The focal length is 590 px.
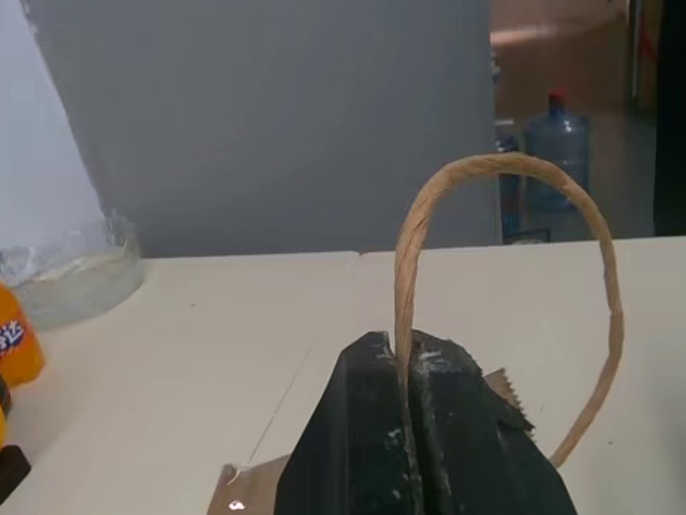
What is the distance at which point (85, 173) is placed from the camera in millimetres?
783

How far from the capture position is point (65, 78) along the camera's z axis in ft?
2.414

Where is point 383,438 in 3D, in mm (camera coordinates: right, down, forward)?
(4, 20, 65)

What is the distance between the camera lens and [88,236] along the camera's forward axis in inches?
28.62

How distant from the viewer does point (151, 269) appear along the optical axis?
0.705 meters

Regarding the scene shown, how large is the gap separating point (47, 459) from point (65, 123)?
486 mm

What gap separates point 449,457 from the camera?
62mm

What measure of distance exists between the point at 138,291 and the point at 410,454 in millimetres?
635

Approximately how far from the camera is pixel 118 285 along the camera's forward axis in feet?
2.078

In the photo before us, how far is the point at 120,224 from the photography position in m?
0.702

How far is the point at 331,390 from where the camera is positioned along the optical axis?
0.249ft

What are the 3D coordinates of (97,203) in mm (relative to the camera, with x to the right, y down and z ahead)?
(-332, -72, 801)

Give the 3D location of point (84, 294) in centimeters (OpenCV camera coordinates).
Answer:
(-26.8, 3.9, 60.7)

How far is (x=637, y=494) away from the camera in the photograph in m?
0.298
